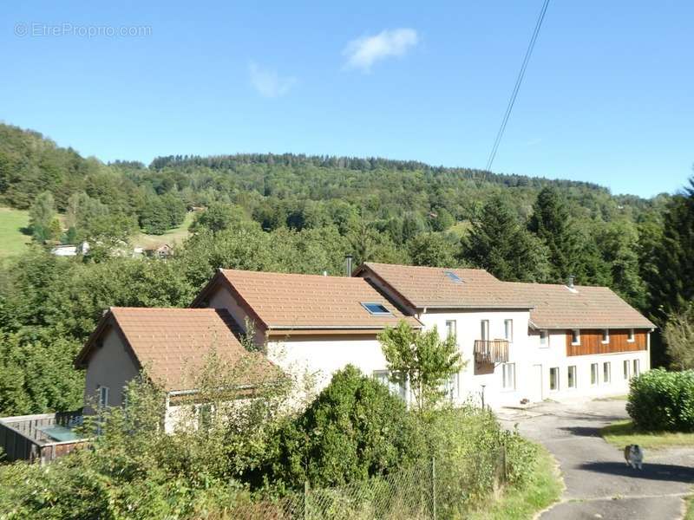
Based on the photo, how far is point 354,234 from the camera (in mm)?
77312

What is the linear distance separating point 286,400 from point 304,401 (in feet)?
1.29

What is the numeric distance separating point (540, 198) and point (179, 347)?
186 feet

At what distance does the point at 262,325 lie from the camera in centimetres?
1930

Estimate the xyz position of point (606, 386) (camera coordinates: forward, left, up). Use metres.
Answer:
(37.84, -17.21, -8.36)

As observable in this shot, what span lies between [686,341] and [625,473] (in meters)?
13.5

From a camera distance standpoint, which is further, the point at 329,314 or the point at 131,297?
the point at 131,297

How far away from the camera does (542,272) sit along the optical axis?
5812 cm

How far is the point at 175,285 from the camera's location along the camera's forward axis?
32.9 m

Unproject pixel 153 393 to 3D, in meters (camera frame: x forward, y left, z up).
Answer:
(10.80, 3.67, -2.52)

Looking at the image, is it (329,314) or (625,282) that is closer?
(329,314)

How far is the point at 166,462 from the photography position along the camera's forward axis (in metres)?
9.59

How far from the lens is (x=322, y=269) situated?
46500 millimetres

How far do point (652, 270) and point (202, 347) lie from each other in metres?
45.0

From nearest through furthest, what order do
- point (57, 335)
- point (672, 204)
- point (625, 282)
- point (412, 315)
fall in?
point (412, 315) → point (57, 335) → point (672, 204) → point (625, 282)

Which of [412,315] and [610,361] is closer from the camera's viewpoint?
[412,315]

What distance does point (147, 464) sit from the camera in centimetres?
910

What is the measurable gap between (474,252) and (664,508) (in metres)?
50.0

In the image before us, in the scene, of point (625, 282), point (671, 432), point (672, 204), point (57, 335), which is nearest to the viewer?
point (671, 432)

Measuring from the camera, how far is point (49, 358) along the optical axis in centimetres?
2597

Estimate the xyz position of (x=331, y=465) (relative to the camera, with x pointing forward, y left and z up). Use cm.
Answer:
(1008, 27, -363)

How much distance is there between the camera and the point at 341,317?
21.9 meters

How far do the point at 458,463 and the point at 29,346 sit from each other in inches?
880
